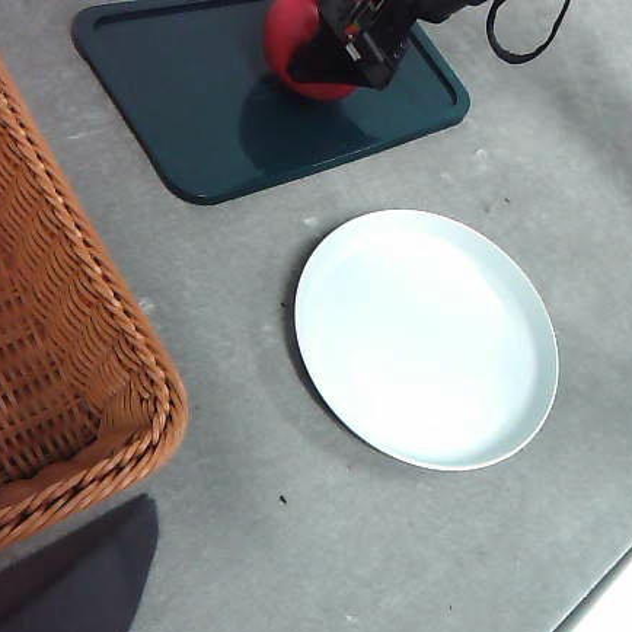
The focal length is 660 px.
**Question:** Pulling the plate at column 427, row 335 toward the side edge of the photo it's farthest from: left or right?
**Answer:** left

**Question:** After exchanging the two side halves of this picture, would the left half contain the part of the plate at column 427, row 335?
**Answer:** yes

